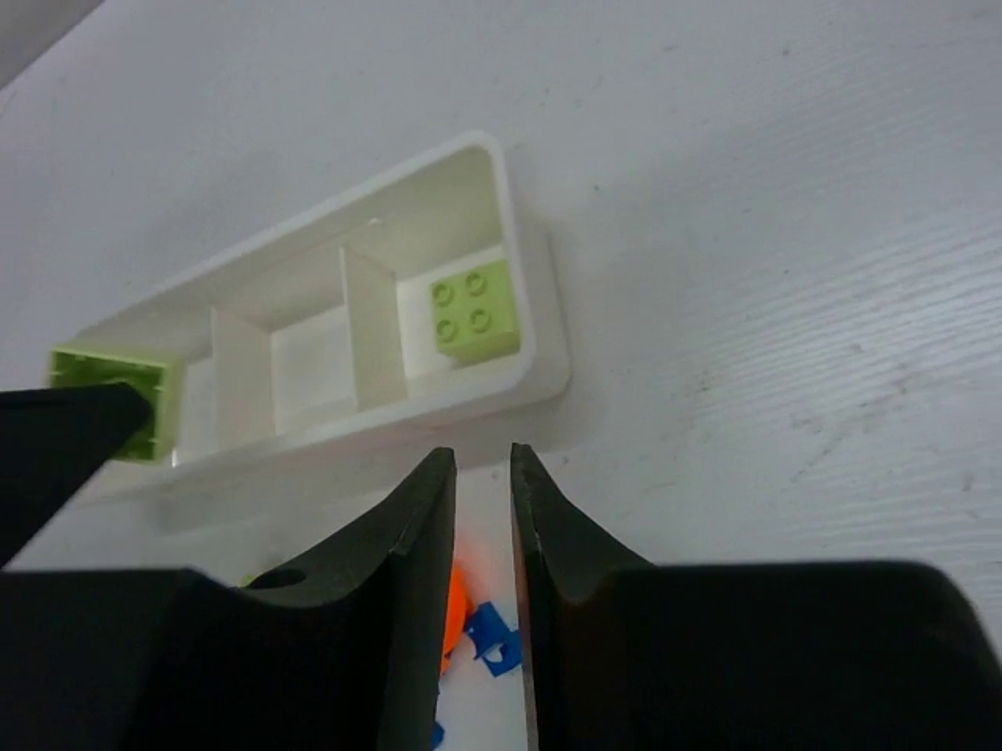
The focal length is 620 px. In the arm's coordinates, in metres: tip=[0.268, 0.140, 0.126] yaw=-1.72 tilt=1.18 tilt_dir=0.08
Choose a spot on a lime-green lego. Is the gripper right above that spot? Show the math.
Lime-green lego: pixel (472, 301)
Spot straight below the gripper: (622, 487)
Error right in the image: about -0.050 m
Error up in the image: about 0.076 m
Image right, in the arm's axes = (cos(yaw), sin(yaw)) = (cos(-1.72), sin(-1.72)) = (-0.149, -0.989)
Image up, in the arm's axes = (-sin(yaw), cos(yaw)) = (0.989, -0.149)
Move = error right * image right + error up * image up = -0.050 * (-0.149, -0.989) + 0.076 * (0.989, -0.149) = (0.083, 0.038) m
Goal = tip + move = (0.268, 0.140) + (0.083, 0.038) = (0.351, 0.178) m
Length of the move = sqrt(0.083^2 + 0.038^2) = 0.091 m
Lined up (within 0.02 m)? 0.091 >= 0.02, so no
